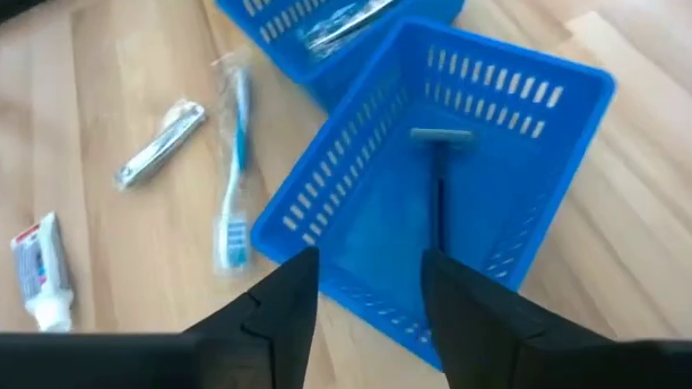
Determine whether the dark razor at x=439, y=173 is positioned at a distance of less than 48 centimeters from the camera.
Yes
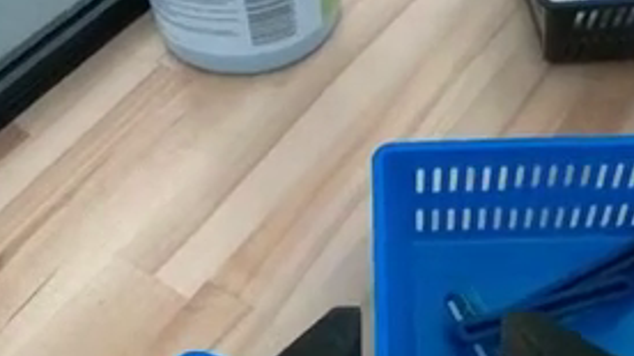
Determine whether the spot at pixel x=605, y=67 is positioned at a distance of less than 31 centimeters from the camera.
No
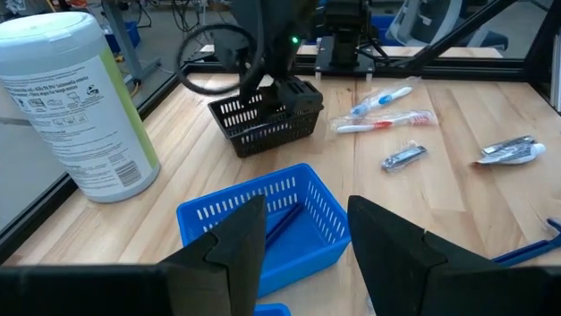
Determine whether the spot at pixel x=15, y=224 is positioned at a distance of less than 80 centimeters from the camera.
Yes
